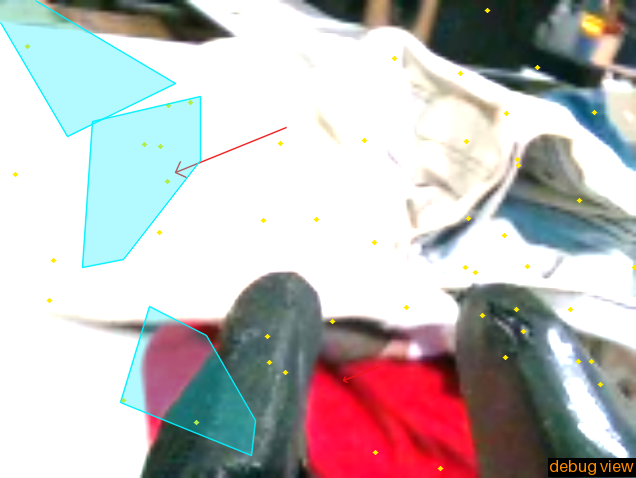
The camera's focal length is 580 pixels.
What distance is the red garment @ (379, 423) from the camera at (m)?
0.238 m
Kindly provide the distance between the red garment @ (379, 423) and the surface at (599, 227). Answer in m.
0.222 m
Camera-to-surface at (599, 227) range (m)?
0.371 m
